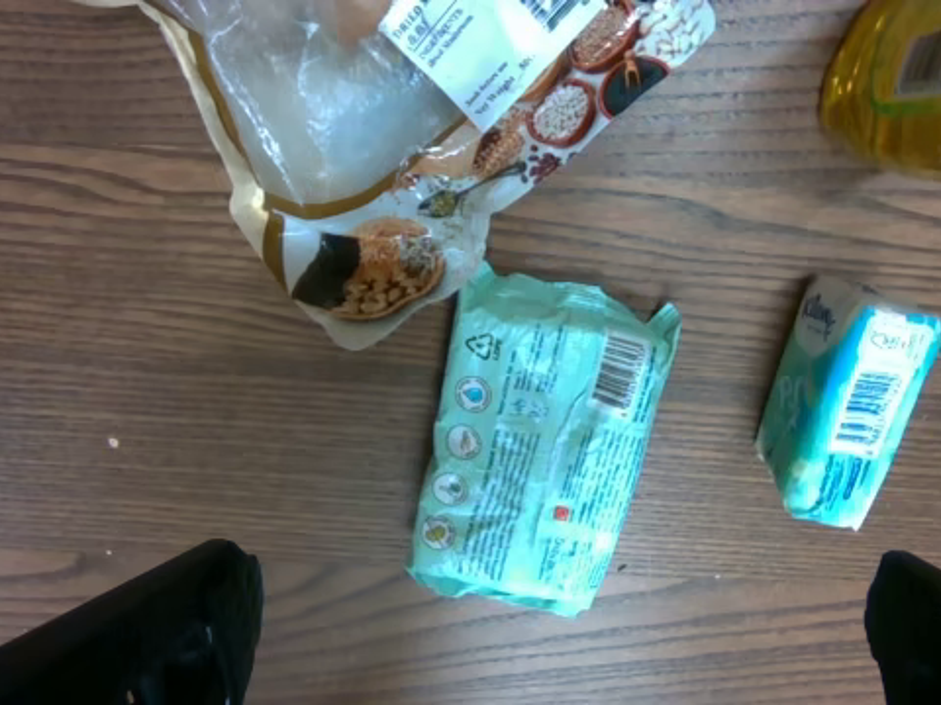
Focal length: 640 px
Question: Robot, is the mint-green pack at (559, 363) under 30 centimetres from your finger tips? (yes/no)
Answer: Yes

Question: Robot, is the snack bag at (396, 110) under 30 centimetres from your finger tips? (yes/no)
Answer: Yes

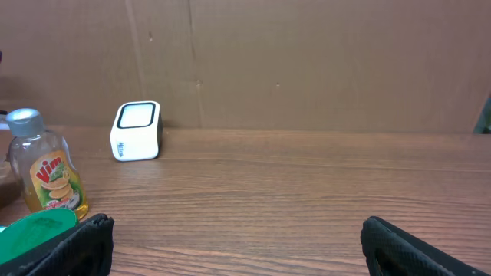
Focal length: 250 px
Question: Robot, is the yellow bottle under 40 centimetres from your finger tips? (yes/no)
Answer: Yes

